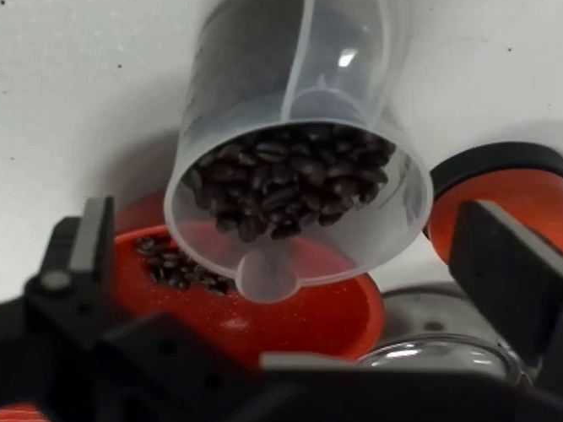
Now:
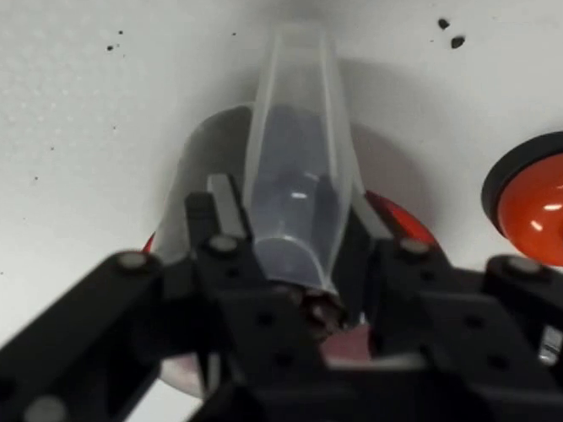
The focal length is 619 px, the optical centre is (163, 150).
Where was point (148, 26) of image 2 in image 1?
[25, 62]
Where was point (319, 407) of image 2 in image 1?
on the gripper
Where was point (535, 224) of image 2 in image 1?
hidden
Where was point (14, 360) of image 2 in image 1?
on the gripper
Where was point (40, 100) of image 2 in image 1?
out of view
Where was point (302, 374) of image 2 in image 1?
on the gripper
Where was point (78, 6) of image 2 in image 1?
out of view
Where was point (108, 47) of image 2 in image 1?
out of view
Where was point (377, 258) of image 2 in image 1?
on the gripper
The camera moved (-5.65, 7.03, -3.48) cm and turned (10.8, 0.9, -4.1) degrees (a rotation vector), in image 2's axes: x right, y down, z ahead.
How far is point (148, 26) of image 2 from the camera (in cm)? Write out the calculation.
Match in image 1: (25, 62)
Lens distortion: small
Without the rotation = (25, 62) rotated by (-10.8, -0.9, 4.1) degrees = (19, 169)
Disparity in y = 169 - 26 = 143 px
Pixels from centre = 169 - 150 = 19 px
Depth = (focal length * move down - pixels from centre * move ahead) / disparity = (619 * 7.03 - 19 * (-3.48)) / 143 = (4351.57 - (-66.12)) / 143 = 4417.69 / 143 = 30.9 cm
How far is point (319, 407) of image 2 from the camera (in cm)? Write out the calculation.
Match in image 1: it moves with the camera, so can't triangulate
Estimated depth: about 7.6 cm
